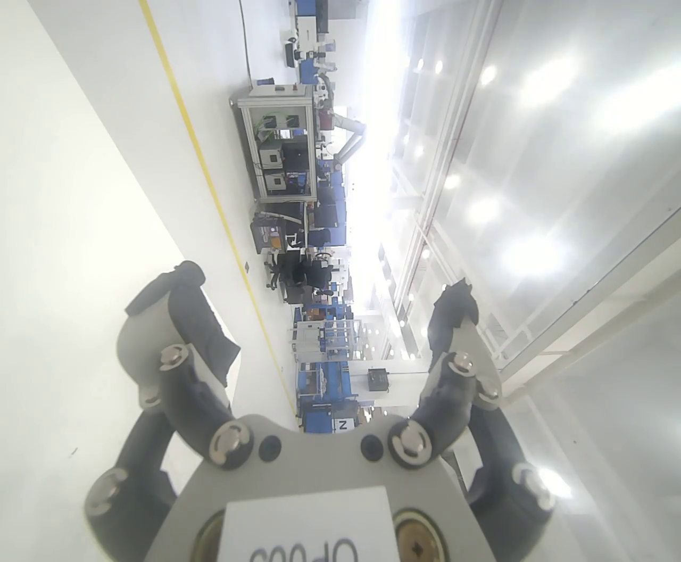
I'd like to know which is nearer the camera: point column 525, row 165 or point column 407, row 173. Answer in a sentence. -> It's point column 525, row 165.
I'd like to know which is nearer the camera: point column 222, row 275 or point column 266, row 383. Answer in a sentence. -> It's point column 222, row 275.
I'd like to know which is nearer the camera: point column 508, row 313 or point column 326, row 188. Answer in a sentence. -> It's point column 326, row 188.
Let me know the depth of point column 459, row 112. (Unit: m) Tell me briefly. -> Around 4.94 m.
